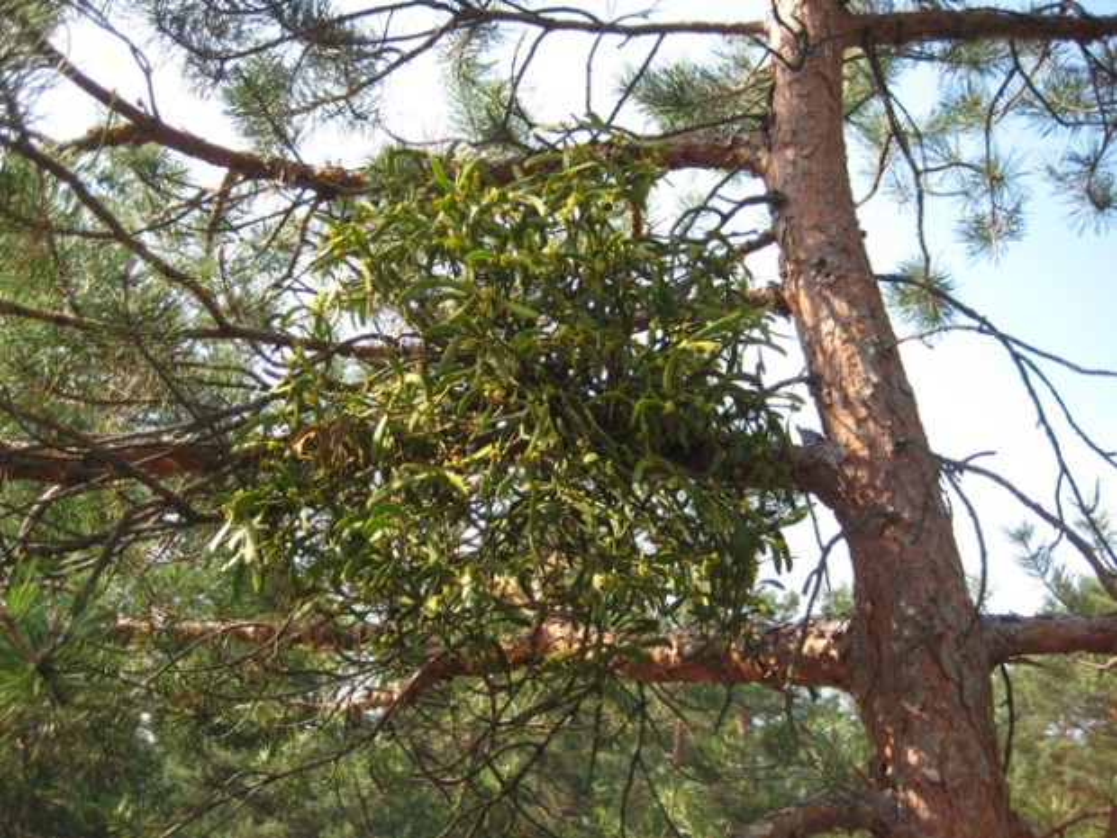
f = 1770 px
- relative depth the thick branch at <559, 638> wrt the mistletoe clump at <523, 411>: 0.42 meters.
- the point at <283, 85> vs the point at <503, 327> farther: The point at <283, 85>.
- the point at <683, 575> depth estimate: 1.39 meters.
